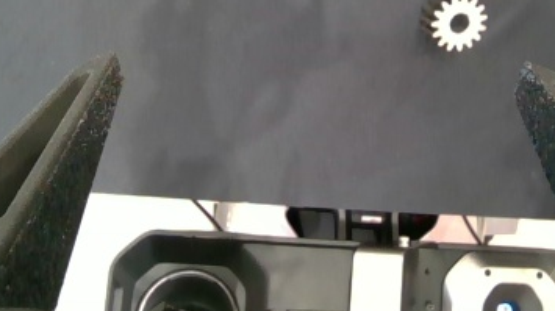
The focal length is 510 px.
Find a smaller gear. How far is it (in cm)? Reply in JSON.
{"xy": [452, 21], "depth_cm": 37.8}
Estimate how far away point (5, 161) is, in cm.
8.8
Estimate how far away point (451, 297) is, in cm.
53.2
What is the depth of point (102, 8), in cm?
36.5
